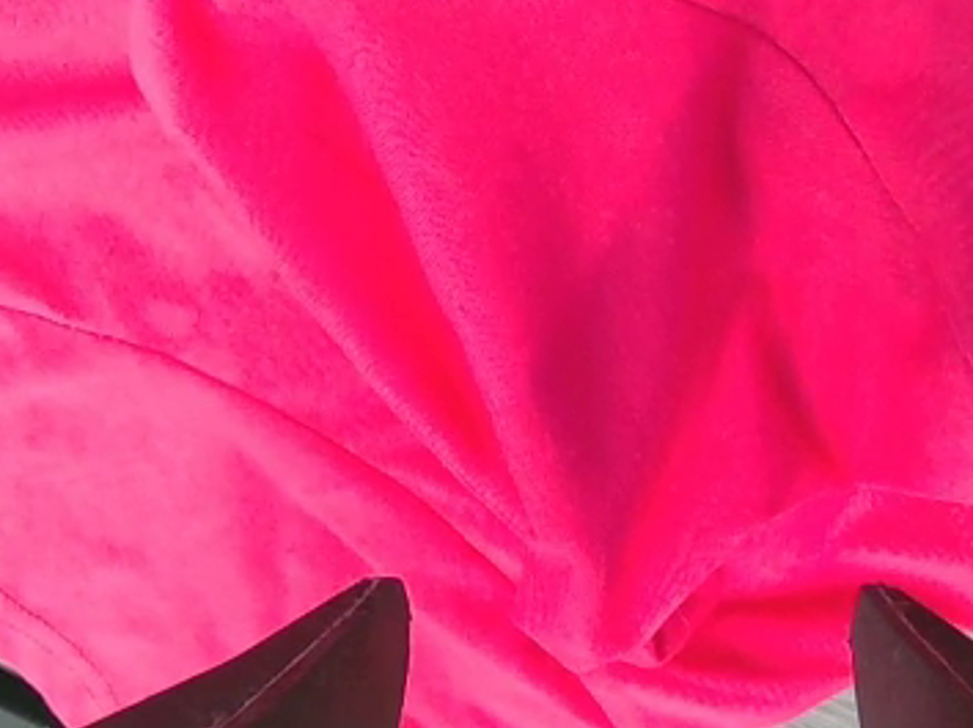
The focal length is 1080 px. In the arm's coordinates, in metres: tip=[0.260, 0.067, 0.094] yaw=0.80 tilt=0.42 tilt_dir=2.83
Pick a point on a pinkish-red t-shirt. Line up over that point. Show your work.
Pinkish-red t-shirt: pixel (644, 234)
Spot straight below the gripper: (684, 441)
Gap right in the image ≈ -0.009 m
Gap up in the image ≈ 0.035 m
Image right, in the arm's axes = (cos(yaw), sin(yaw)) = (cos(0.80), sin(0.80)) = (0.697, 0.717)
Image up, in the arm's axes = (-sin(yaw), cos(yaw)) = (-0.717, 0.697)
Move = gap right * image right + gap up * image up = -0.009 * (0.697, 0.717) + 0.035 * (-0.717, 0.697) = (-0.031, 0.018) m
Target = tip + move = (0.260, 0.067) + (-0.031, 0.018) = (0.229, 0.085) m
Length of the move = sqrt((-0.031)^2 + 0.018^2) = 0.036 m
Lined up before moving (within 0.02 m)? 0.036 >= 0.02, so no
